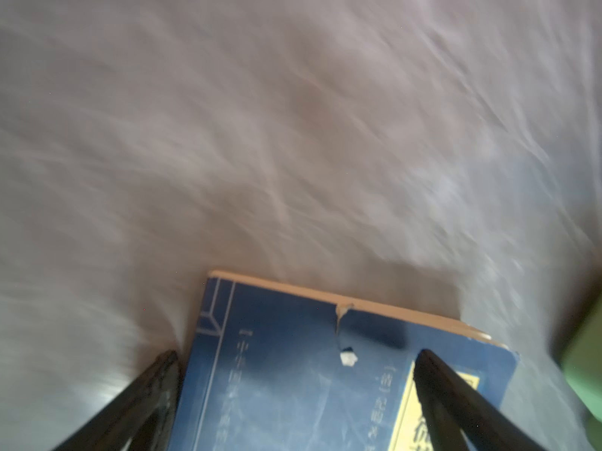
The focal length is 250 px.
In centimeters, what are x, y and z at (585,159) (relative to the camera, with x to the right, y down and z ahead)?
(16.9, -3.7, 15.1)

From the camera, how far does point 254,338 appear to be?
8.9 centimetres

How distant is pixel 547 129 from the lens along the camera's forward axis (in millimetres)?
141

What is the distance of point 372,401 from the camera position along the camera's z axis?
0.097 meters

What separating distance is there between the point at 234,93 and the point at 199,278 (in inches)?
2.65

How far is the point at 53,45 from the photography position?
0.262 ft

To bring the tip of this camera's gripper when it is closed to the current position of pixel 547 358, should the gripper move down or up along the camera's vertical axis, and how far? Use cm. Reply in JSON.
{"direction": "down", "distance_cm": 2.4}

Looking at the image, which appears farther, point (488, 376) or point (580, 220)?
point (580, 220)

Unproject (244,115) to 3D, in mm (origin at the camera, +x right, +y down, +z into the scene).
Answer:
(-22, -40, 97)

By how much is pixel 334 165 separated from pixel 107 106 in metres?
0.084

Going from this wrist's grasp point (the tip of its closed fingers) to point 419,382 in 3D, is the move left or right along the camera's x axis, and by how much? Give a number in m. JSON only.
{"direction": "right", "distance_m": 0.045}

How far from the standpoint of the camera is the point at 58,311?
0.279 ft

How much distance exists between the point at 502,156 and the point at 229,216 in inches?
5.58

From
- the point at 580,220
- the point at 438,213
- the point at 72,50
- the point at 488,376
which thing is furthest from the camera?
the point at 580,220

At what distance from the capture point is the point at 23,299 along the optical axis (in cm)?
8.2

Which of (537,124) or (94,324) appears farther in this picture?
(537,124)

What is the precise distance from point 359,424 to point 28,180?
139 millimetres

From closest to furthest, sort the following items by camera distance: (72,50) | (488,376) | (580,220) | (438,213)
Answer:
(72,50)
(488,376)
(438,213)
(580,220)

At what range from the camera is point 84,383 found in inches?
3.49

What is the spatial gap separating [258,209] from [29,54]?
0.085 metres

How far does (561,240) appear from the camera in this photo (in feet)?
0.492

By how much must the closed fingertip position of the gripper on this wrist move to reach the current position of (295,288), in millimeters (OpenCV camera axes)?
(-1, -26, 9)

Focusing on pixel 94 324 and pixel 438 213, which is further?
pixel 438 213

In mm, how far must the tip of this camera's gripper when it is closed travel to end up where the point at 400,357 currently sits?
39

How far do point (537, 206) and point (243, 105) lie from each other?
165 millimetres

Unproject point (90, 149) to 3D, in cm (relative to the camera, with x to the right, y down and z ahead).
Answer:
(-7.1, -2.4, 8.4)

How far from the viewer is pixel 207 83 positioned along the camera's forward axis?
3.65 inches
